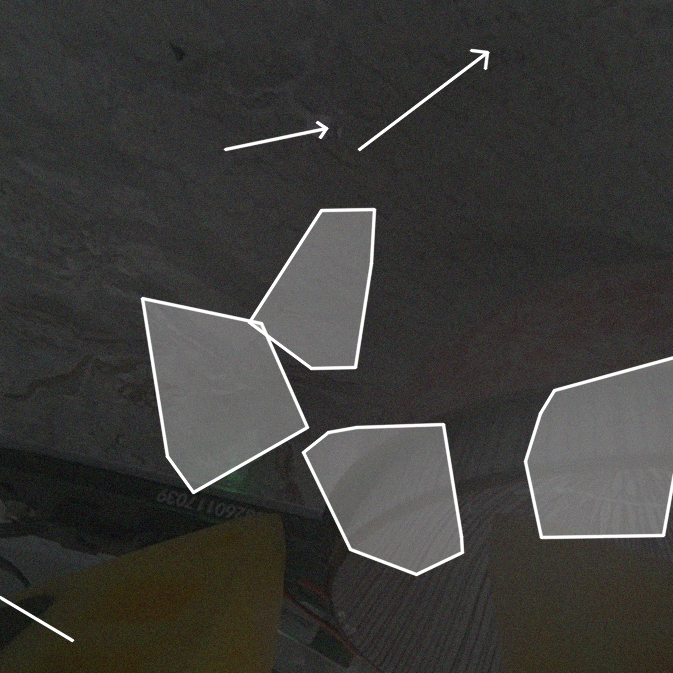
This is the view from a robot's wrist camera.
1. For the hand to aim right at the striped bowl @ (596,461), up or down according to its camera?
up
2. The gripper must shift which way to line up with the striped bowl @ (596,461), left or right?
right
